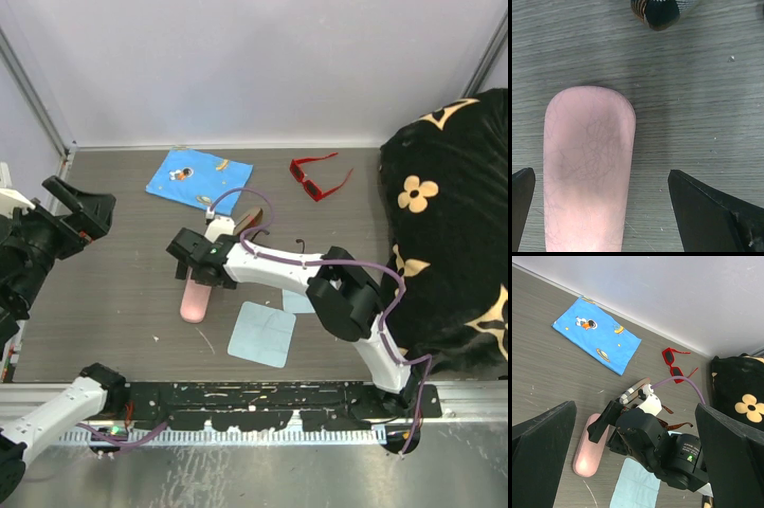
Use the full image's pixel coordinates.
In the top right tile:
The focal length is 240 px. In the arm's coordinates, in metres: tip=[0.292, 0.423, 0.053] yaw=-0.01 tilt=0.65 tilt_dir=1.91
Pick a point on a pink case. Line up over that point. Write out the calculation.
Pink case: at (589, 210)
Going straight down, the gripper lands at: (601, 173)
Offset right in the picture: about -0.009 m
Offset up in the picture: about -0.027 m
Picture right, in the arm's axes = (cos(yaw), sin(yaw)) = (cos(-0.01), sin(-0.01)) = (1.000, -0.010)
Picture up, in the arm's axes = (-sin(yaw), cos(yaw)) = (0.010, 1.000)
Move = offset right * picture right + offset up * picture up = -0.009 * (1.000, -0.010) + (-0.027) * (0.010, 1.000) = (-0.009, -0.027) m
Goal = tip + move = (0.292, 0.423) + (-0.009, -0.027) = (0.283, 0.396) m
Length of the move = sqrt((-0.009)^2 + (-0.027)^2) = 0.028 m
Lined up to begin with (within 0.02 m)? 0.028 >= 0.02, so no
